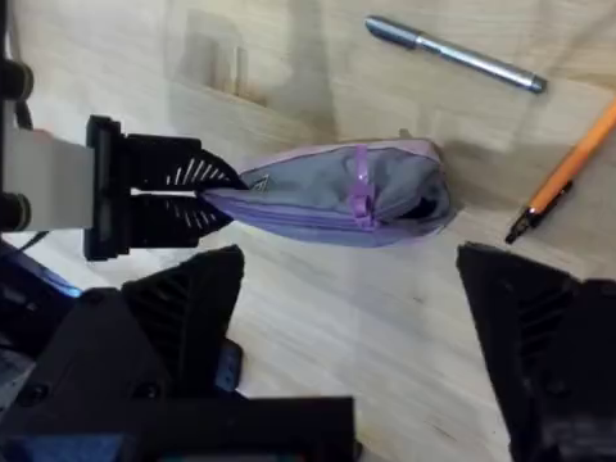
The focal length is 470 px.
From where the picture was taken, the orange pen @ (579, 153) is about 12.0 in away.
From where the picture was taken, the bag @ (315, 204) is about 13.1 in away.
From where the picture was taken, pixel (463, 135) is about 13.9 in away.
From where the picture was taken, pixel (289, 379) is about 21.5 in away.
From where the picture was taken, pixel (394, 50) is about 14.3 in away.
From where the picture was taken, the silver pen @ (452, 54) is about 13.1 in away.
